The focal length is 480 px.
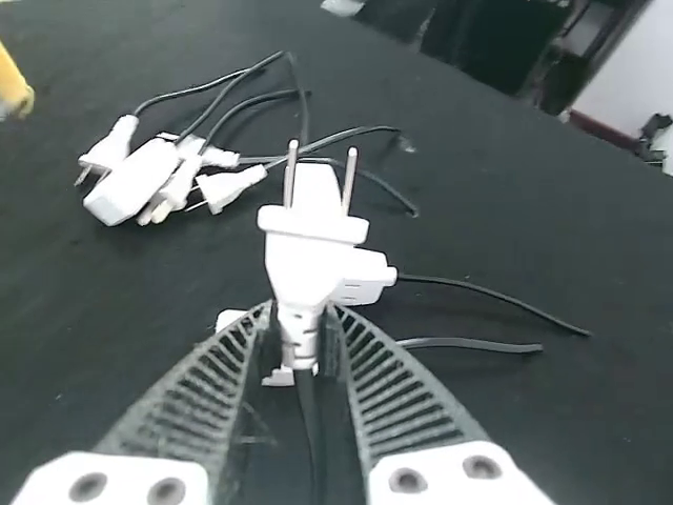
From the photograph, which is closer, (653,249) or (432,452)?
(432,452)

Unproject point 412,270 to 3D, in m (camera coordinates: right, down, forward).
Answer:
(0.050, 0.014, 0.291)

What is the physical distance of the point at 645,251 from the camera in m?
0.34

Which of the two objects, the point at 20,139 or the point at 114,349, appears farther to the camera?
the point at 20,139

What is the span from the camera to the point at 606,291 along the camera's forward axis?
310mm

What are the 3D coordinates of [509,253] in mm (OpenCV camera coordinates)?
(117, 4, 313)

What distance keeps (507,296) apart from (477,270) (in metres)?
0.02

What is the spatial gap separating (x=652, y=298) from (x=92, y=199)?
34.7cm

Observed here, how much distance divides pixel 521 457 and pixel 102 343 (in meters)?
0.21

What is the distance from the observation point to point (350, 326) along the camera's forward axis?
0.12 m

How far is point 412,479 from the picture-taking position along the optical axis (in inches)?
2.88

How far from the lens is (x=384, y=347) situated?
0.10 m

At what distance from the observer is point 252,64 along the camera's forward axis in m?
0.38

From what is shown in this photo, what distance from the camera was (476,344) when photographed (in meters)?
0.27

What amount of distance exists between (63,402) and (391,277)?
0.17 meters

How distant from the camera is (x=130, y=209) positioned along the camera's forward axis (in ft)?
0.82

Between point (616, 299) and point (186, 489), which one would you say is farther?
point (616, 299)

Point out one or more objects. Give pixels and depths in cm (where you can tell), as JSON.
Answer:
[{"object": "reddish strip", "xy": [598, 125]}, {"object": "black table", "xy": [526, 210], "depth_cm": 33.8}, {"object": "white two-prong plug", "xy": [313, 242], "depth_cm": 11.4}, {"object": "white wall", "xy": [636, 63], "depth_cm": 135.2}]
